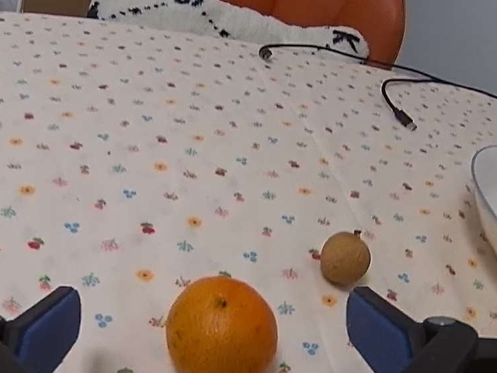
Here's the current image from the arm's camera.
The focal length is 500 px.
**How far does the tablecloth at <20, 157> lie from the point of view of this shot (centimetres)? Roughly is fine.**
26cm

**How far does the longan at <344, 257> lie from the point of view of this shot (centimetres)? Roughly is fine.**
23cm

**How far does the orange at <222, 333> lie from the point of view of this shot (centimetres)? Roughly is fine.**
16cm

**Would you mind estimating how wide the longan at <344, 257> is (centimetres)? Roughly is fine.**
3cm

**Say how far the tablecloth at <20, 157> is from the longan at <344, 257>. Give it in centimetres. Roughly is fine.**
18cm

